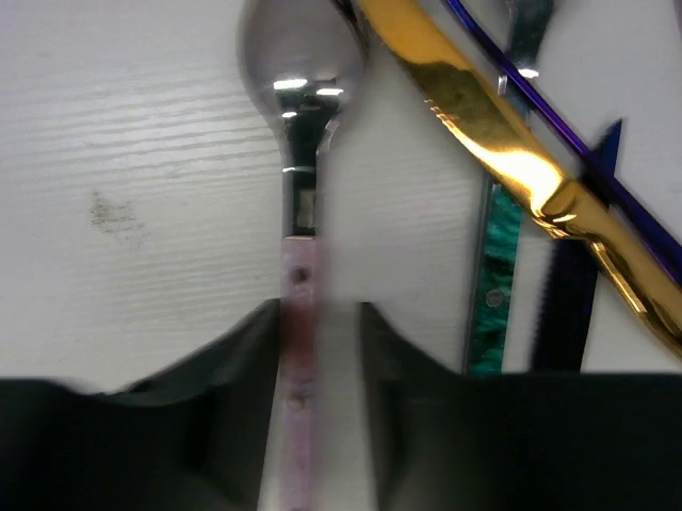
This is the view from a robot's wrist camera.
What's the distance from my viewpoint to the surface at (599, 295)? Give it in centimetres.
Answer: 15.0 cm
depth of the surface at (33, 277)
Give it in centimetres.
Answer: 14.8 cm
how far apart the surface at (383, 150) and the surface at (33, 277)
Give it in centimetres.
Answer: 13.2 cm
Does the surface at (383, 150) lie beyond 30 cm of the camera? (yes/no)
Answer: no
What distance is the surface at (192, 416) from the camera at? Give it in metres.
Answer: 0.062 m
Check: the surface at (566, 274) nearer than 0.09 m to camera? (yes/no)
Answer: no
